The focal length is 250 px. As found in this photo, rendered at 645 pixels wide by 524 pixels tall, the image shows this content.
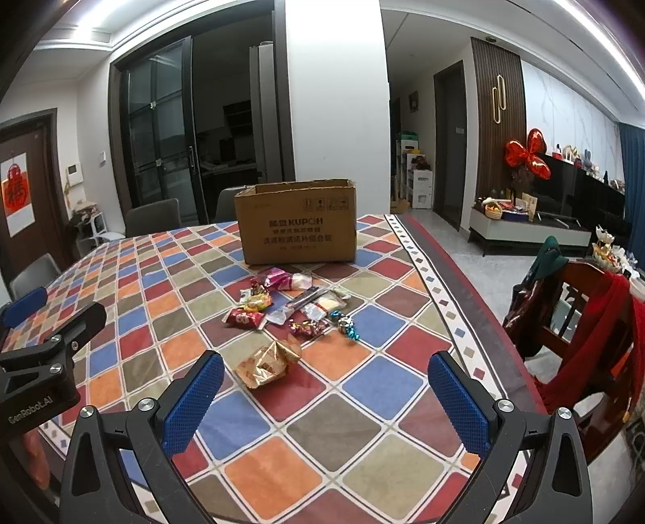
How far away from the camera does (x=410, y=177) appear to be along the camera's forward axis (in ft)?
11.235

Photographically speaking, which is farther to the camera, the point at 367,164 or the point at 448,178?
the point at 448,178

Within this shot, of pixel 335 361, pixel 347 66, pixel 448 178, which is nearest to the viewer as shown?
pixel 335 361

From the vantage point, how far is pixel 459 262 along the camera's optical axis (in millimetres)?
1990

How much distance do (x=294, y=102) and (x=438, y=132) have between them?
98.86 inches

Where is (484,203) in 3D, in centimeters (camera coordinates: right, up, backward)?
(147.3, 68.9, -190.1)

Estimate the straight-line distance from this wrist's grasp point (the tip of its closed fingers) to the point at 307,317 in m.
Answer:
0.232

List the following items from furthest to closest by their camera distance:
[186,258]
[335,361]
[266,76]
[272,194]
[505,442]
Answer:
[266,76] → [186,258] → [272,194] → [335,361] → [505,442]

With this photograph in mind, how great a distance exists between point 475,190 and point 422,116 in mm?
1939

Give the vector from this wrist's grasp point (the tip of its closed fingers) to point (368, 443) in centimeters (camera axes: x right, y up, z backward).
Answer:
(3.8, -11.7, -6.2)

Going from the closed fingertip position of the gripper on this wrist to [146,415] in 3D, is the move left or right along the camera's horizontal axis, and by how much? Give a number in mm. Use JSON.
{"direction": "left", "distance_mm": 59}

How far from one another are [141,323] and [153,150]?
1819mm

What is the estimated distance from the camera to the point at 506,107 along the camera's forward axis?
1.526 meters

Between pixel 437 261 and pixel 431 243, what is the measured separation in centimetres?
9.8

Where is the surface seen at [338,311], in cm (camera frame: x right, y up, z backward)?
(1.7, -4.7, -34.6)

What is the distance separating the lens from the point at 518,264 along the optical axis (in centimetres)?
188.8

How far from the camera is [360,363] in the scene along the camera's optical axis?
0.919 feet

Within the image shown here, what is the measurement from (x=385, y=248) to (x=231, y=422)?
0.466 metres

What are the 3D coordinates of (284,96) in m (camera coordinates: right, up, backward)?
(-0.251, 1.083, -1.182)

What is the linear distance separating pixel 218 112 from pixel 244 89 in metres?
0.522

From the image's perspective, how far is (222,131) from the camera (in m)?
3.043

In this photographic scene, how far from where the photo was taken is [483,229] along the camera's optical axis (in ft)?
6.506

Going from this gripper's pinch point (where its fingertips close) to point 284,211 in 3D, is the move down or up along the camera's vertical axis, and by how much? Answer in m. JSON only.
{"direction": "up", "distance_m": 0.160}

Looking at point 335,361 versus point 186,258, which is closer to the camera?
point 335,361

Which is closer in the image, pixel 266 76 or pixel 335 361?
pixel 335 361

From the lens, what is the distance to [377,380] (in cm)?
25.6

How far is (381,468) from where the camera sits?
0.167m
